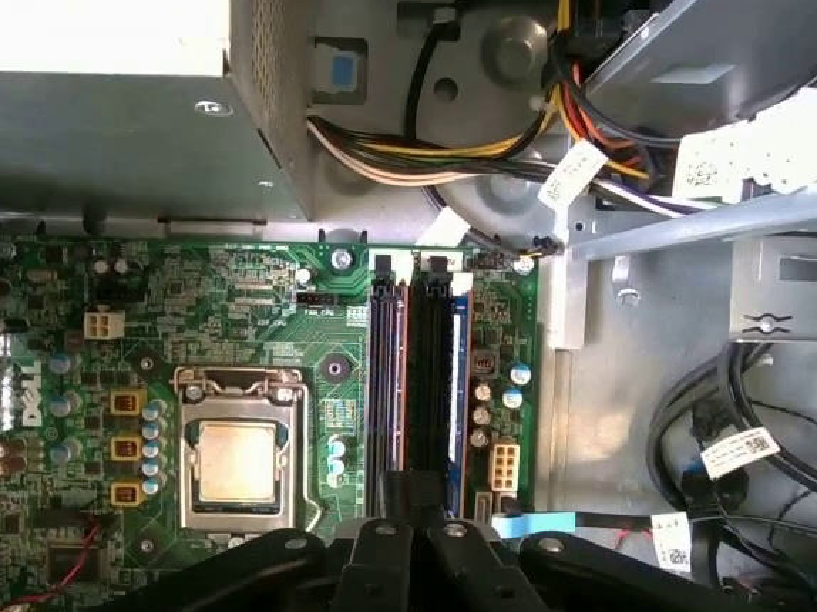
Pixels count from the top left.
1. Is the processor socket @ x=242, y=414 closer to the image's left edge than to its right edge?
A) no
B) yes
B) yes
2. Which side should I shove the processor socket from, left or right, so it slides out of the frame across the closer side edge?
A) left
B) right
B) right
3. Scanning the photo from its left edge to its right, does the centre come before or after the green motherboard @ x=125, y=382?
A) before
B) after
B) after
